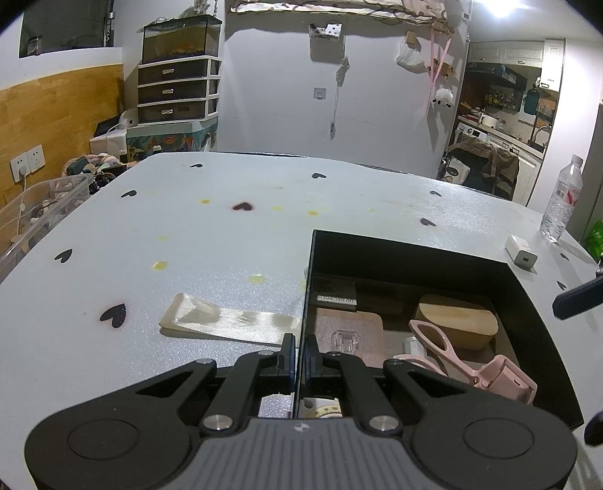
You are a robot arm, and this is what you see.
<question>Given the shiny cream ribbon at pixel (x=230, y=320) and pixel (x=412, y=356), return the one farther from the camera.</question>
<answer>shiny cream ribbon at pixel (x=230, y=320)</answer>
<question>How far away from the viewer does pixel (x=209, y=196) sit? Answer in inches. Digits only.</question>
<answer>16.3</answer>
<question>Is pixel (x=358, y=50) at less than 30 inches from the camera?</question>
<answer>no</answer>
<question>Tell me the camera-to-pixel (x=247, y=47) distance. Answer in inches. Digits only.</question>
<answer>37.1</answer>
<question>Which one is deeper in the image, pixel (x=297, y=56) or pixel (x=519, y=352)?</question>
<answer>pixel (x=297, y=56)</answer>
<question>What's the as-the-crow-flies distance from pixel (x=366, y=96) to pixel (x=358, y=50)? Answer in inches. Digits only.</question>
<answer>9.2</answer>
